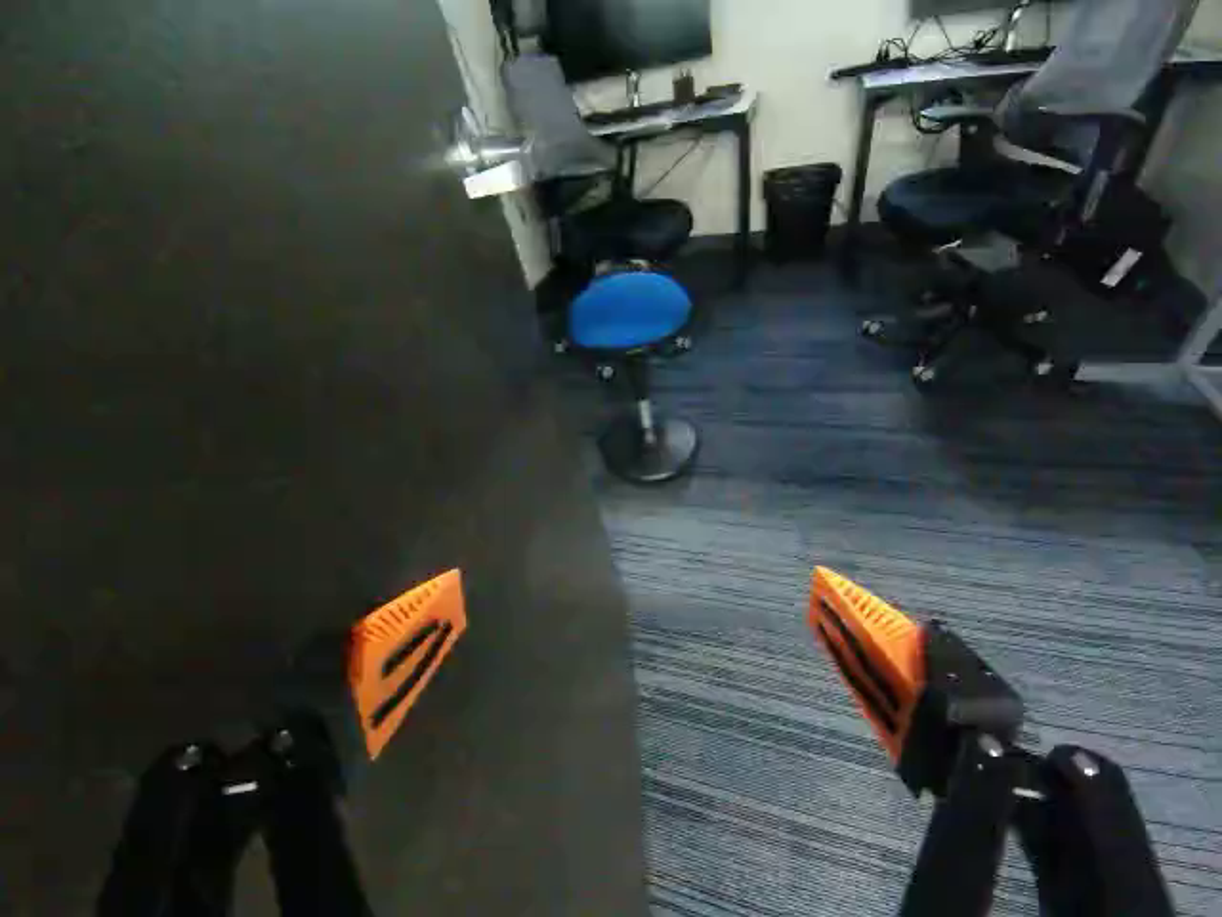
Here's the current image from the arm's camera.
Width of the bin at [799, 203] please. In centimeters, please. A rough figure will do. 32 centimeters
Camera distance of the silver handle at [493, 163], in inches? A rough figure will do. 13 inches
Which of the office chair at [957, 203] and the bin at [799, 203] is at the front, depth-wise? the office chair
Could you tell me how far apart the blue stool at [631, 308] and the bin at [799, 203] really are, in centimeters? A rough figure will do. 170 centimeters
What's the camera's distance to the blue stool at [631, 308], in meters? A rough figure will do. 1.14 meters
